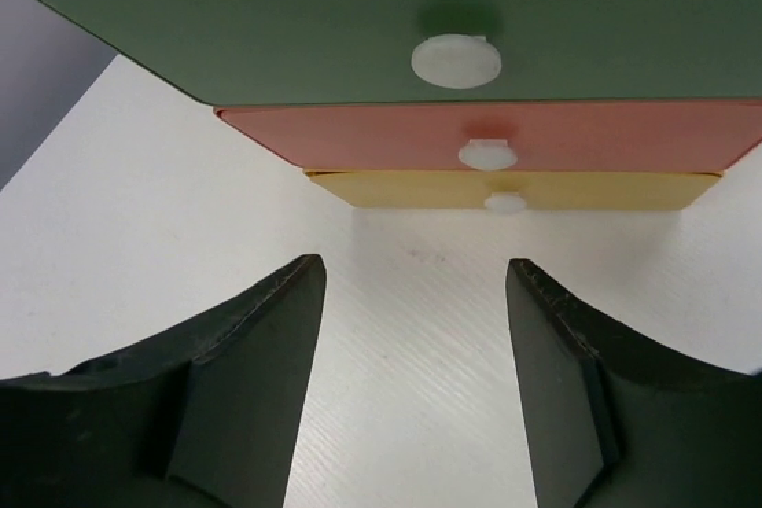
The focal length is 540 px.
If the orange-red drawer at (614, 136) stays perfectly still, does the gripper have to move to the right to line up with it? Return a boolean.
true
Would you say the orange-red drawer at (614, 136) is closer to the viewer than the white knob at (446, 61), or farther from the viewer?
farther
Consider the white knob. Is the orange-red drawer at (614, 136) to its right or its left in the image?
right
